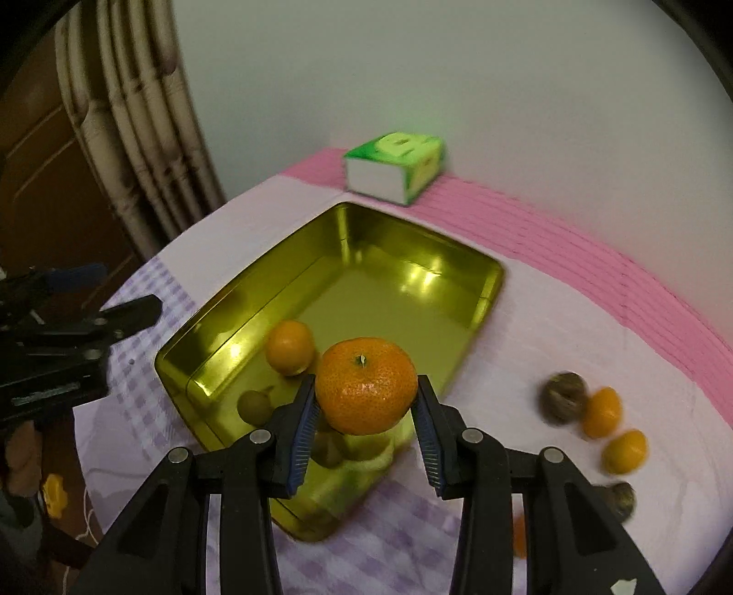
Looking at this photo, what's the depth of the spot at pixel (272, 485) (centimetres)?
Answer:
6.3cm
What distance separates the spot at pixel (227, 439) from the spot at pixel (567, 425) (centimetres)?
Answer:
26.0cm
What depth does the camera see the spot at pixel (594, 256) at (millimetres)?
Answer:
270mm
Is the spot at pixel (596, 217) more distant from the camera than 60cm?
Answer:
No
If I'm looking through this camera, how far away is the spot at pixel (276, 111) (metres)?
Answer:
0.503m
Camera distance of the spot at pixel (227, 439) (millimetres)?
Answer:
177mm
